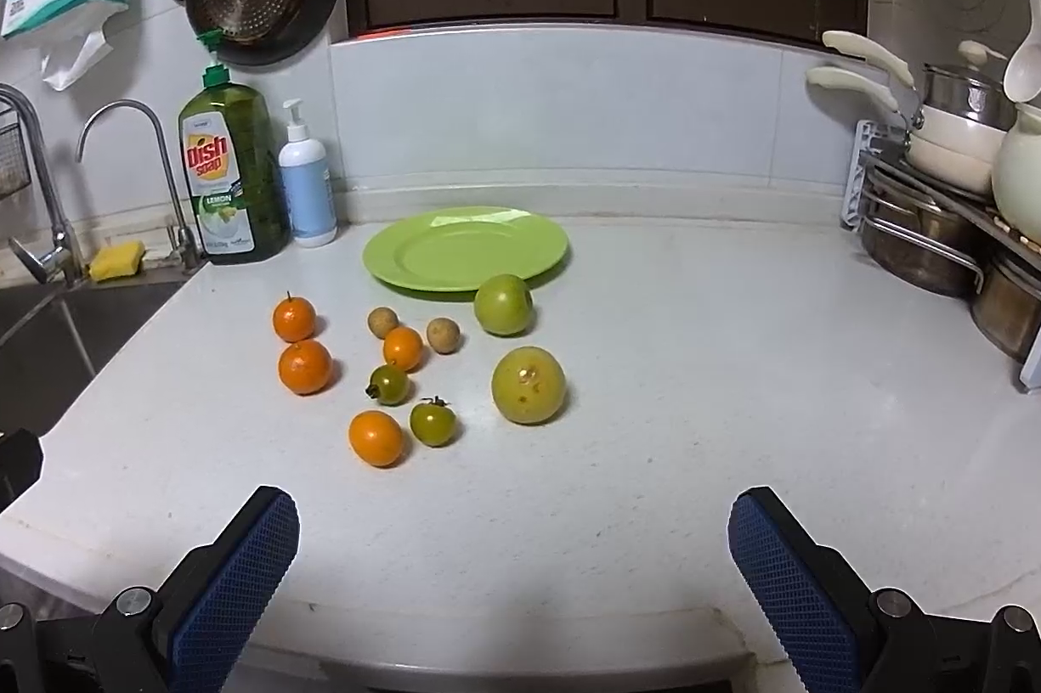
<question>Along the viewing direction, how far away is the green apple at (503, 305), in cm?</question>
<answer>approx. 41.5 centimeters</answer>
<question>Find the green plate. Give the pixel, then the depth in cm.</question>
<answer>(466, 256), 56.5 centimeters</answer>
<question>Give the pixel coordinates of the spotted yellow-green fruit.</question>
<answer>(528, 385)</answer>
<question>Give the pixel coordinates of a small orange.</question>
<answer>(403, 347)</answer>
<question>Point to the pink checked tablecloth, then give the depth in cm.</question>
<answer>pink checked tablecloth not visible</answer>
